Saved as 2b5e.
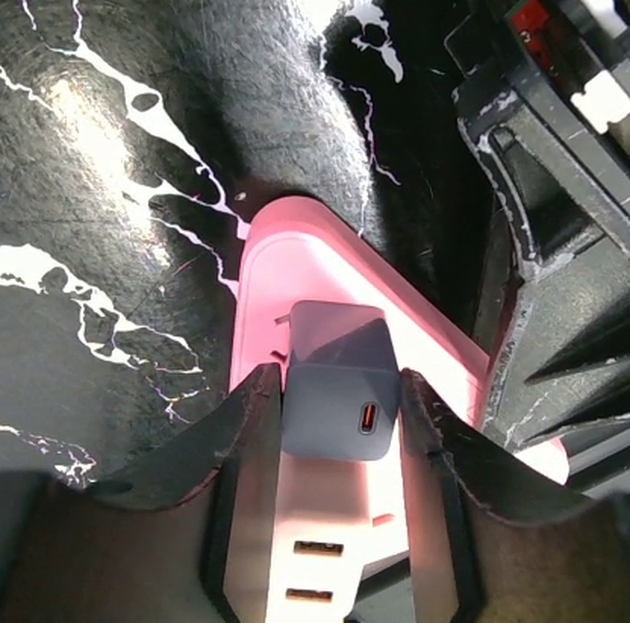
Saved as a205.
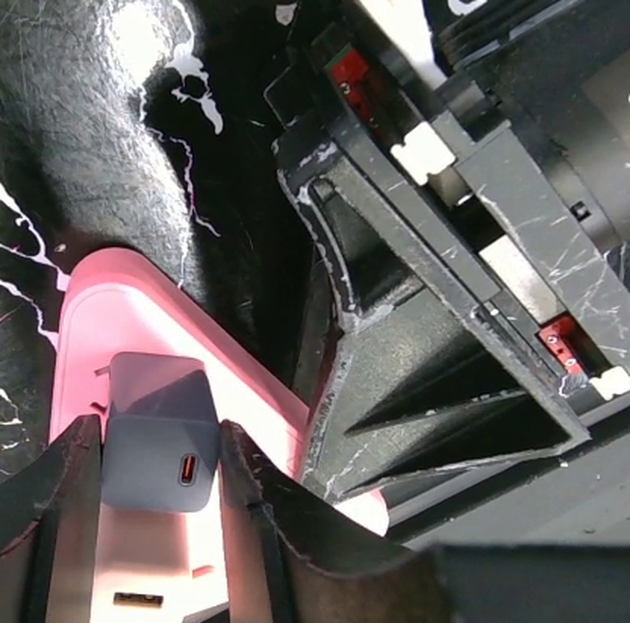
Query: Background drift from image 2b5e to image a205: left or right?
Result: left
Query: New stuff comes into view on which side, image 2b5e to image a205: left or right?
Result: right
